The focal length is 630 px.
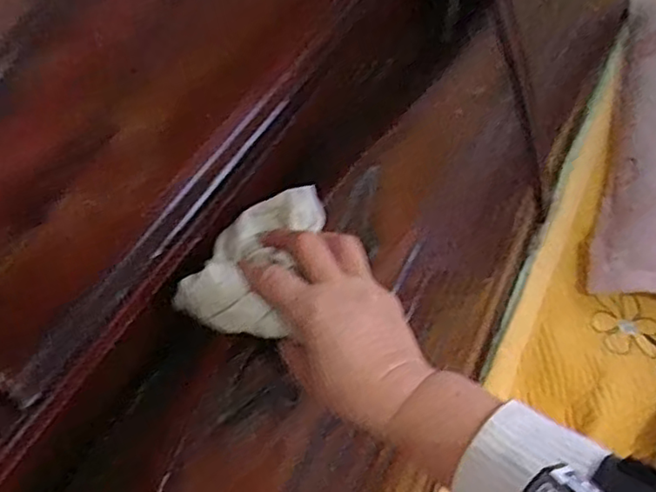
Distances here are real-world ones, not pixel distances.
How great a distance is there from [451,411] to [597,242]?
2.067 feet

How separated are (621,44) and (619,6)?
94 mm

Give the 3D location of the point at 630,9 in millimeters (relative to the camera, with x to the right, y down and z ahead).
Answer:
(574, -448, 1189)

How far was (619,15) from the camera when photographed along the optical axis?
1222 mm

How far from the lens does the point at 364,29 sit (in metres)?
0.753

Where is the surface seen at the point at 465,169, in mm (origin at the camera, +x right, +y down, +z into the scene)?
(180, -100, 819)

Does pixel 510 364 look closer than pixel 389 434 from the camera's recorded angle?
No

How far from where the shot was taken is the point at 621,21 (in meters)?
1.226

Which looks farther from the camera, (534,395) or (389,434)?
(534,395)

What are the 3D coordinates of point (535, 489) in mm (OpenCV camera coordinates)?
(87, 102, 261)

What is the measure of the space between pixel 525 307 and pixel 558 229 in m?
0.150

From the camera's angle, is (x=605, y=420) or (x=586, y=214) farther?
(x=586, y=214)

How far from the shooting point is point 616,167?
99.2cm

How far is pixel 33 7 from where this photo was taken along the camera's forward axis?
9.13 inches

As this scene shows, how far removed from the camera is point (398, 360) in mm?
369

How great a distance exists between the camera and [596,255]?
86.4 cm

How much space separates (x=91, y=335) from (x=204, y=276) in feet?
0.246

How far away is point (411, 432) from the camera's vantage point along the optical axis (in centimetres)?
34.1

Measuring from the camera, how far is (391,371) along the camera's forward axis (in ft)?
1.183

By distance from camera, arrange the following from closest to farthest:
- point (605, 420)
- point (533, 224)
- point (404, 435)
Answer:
point (404, 435)
point (605, 420)
point (533, 224)

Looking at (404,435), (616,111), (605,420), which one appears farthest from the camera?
(616,111)

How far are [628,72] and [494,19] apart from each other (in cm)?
51.4

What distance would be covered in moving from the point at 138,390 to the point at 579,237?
673 mm
